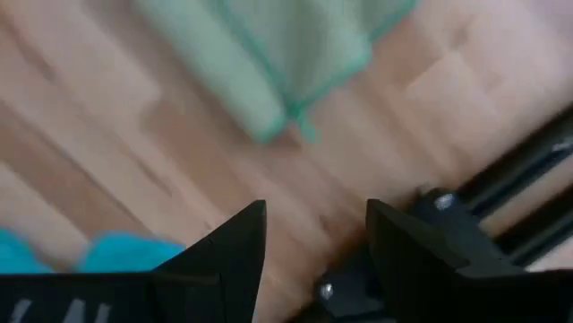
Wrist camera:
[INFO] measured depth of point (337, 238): 0.229 m
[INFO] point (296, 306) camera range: 0.243 m
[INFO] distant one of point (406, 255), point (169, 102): point (169, 102)
